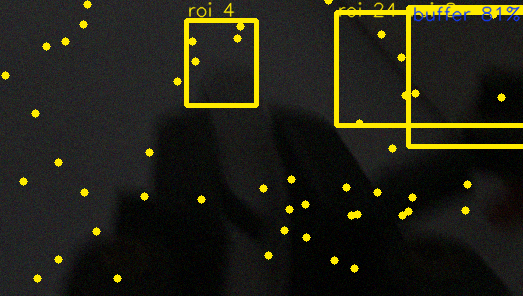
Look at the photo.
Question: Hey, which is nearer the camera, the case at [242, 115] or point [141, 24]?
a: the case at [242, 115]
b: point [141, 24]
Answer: a

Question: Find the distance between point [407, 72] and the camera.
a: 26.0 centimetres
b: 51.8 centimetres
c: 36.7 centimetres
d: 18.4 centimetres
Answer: c

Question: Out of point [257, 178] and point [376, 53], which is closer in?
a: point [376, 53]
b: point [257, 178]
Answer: b

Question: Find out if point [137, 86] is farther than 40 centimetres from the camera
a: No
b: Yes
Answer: a

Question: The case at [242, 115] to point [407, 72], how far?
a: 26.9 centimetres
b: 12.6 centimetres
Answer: a

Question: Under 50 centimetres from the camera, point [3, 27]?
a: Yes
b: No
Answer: a

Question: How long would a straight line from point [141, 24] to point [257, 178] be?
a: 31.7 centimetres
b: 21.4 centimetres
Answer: b

